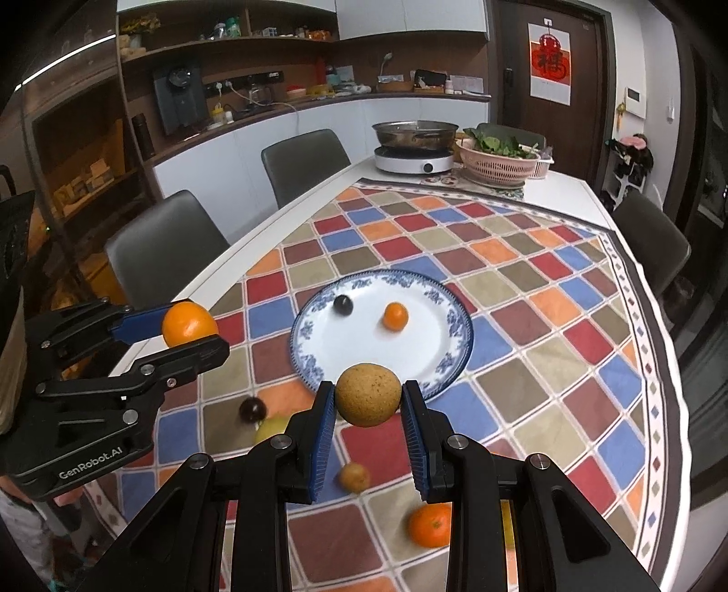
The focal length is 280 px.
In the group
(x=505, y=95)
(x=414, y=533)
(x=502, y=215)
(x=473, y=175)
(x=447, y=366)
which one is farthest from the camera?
(x=505, y=95)

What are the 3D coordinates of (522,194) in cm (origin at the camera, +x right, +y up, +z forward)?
(42.7, 33.2, 64.4)

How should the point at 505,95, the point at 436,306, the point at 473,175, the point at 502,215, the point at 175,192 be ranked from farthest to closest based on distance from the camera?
the point at 505,95 > the point at 175,192 > the point at 473,175 > the point at 502,215 > the point at 436,306

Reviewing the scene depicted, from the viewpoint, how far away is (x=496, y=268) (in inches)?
16.32

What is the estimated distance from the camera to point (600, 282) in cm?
37.3

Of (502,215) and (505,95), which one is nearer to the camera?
(502,215)

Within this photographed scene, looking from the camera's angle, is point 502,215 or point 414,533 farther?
point 502,215

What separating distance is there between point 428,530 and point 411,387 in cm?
14.4

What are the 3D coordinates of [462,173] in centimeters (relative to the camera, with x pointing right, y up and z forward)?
(29.1, 43.7, 76.1)

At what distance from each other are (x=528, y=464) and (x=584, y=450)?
25.0cm

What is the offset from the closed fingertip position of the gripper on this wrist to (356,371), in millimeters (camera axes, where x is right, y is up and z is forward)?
(-6, 13, -18)

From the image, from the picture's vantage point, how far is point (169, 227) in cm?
69.4

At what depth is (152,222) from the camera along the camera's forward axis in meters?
0.651

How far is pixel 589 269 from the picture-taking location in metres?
0.399

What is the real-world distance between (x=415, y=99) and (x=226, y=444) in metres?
2.058

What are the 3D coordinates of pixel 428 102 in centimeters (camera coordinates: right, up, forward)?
(40.1, 141.4, 145.4)

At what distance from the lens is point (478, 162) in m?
0.614

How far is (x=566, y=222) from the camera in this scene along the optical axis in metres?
0.527

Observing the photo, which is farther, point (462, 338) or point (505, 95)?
point (505, 95)

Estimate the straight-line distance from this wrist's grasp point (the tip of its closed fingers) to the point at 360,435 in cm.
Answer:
15.1

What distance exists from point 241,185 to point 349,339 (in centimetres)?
105.2

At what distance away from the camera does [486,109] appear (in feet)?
4.391

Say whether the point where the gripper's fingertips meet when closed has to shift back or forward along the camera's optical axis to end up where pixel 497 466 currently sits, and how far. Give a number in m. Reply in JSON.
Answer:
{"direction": "back", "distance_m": 0.063}

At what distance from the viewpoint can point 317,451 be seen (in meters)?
0.073

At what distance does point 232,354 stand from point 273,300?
10.9 centimetres

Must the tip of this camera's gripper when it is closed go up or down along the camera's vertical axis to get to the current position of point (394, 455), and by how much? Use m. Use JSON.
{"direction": "down", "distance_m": 0.095}

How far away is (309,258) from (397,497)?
397 mm
